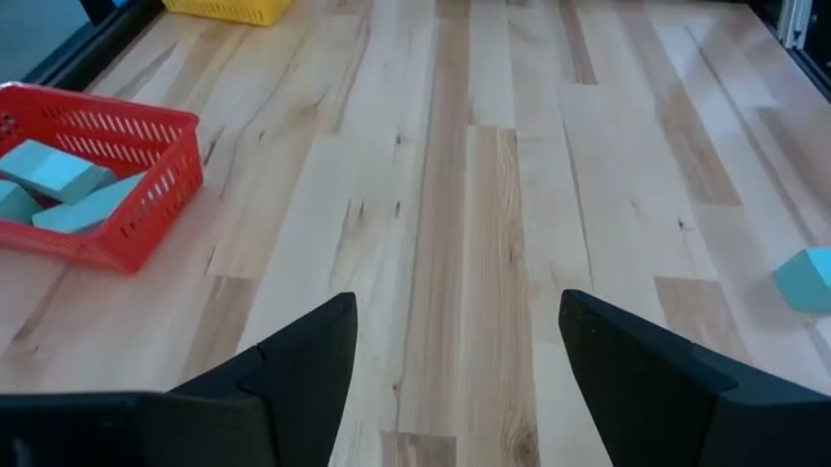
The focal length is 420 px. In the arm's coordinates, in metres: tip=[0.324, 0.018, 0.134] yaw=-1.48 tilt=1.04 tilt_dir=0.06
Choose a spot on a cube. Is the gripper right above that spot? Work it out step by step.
Cube: pixel (803, 274)
Spot straight below the gripper: (428, 448)
Offset right in the picture ≈ 0.243 m
Offset up in the picture ≈ 0.098 m
Picture right, in the arm's axes = (cos(yaw), sin(yaw)) = (cos(-1.48), sin(-1.48)) = (0.091, -0.996)
Picture up, in the arm's axes = (-sin(yaw), cos(yaw)) = (0.996, 0.091)
Move = offset right × picture right + offset up × picture up = 0.243 × (0.091, -0.996) + 0.098 × (0.996, 0.091) = (0.120, -0.233) m
New position = tip + move = (0.324, 0.018) + (0.120, -0.233) = (0.444, -0.215) m
Distance to move = √(0.120² + (-0.233)²) = 0.262 m
Lined up (within 0.02 m)? 0.262 ≥ 0.02, so no
